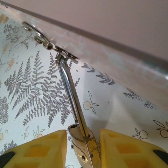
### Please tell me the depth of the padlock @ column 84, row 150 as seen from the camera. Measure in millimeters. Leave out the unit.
99

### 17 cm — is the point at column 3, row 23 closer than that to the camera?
No

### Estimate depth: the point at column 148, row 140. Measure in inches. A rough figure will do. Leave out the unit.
4

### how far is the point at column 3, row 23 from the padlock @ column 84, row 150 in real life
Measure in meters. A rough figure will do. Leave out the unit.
0.36

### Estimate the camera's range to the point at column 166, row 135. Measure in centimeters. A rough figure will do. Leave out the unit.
9

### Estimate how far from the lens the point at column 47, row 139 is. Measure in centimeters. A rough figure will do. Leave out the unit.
8

